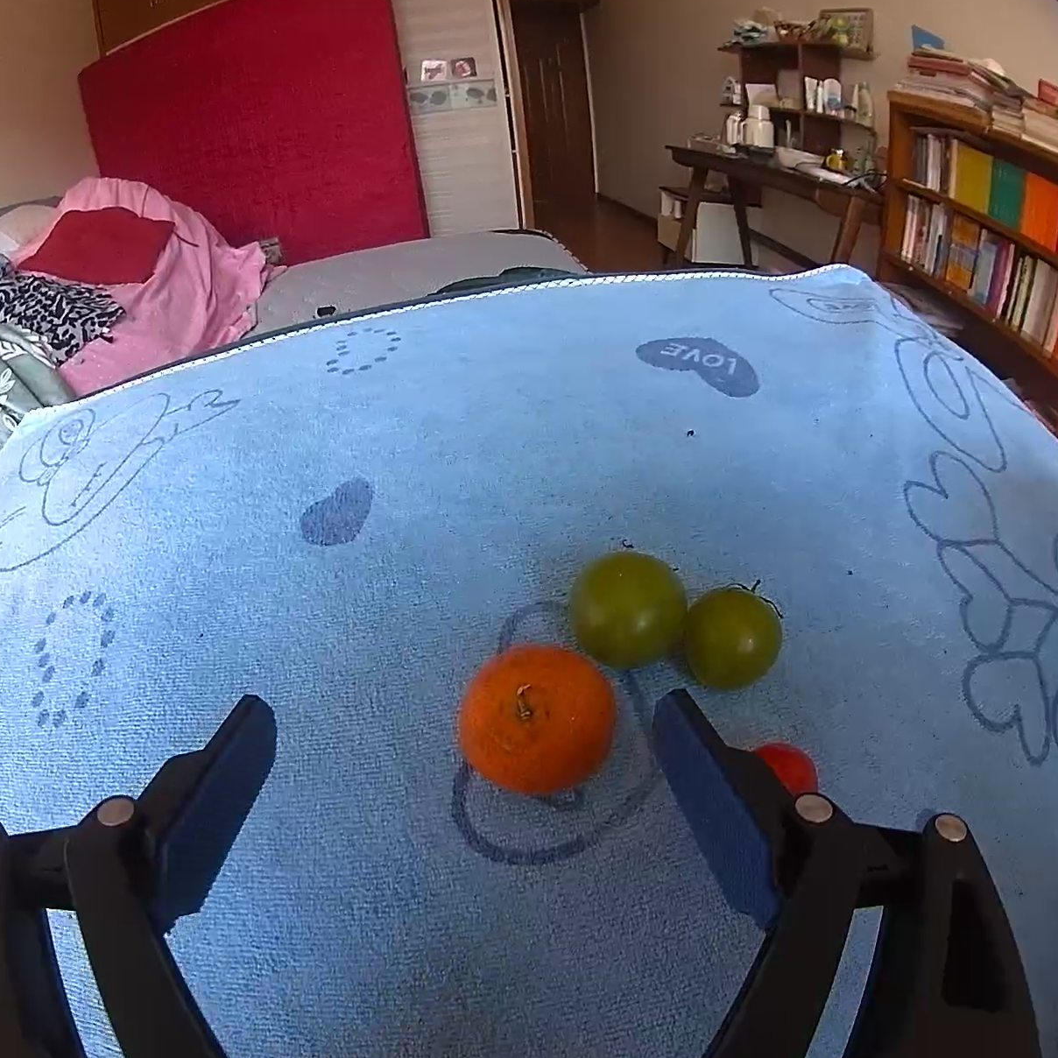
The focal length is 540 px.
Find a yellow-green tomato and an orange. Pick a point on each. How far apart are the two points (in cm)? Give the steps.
Yellow-green tomato: at (627, 600), depth: about 14.2 cm
Orange: at (539, 710), depth: about 11.9 cm
Gap across the image: about 3.6 cm
Depth gap = 14.2 - 11.9 = 2.3 cm
Distance = sqrt(gap across the image^2 + depth gap^2) = sqrt(3.6^2 + 2.3^2) = 4.3 cm
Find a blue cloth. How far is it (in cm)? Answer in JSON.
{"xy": [326, 517], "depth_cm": 21.7}
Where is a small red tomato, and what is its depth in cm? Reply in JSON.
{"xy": [787, 762], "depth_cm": 10.9}
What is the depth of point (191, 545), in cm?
21.3
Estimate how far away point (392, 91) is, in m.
1.984
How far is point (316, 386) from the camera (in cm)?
30.2
